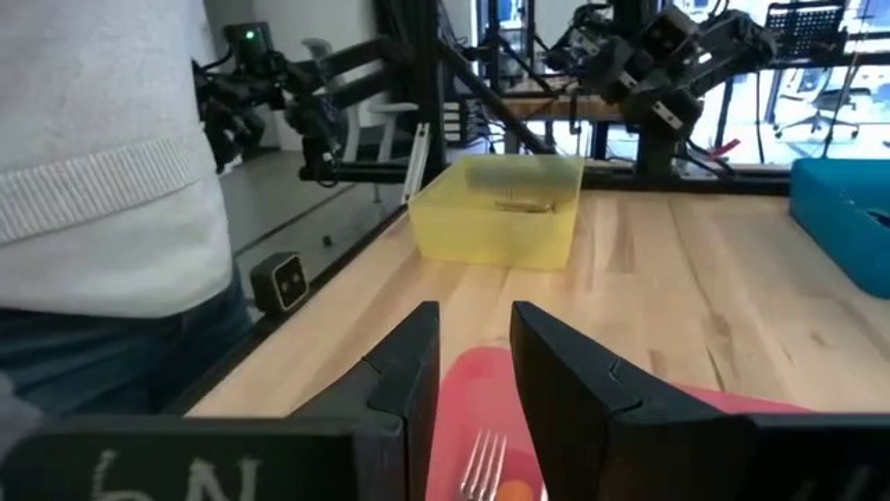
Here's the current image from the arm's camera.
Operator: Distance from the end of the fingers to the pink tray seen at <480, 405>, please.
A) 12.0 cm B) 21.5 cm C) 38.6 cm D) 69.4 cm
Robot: B)
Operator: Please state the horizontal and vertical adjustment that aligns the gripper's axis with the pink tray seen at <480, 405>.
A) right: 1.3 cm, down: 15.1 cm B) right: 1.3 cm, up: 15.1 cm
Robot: A)
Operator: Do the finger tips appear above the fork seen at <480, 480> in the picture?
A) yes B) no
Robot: A)
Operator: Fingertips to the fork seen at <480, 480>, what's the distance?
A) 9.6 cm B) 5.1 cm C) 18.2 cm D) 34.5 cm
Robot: C)
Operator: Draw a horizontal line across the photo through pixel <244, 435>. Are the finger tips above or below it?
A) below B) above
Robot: B)
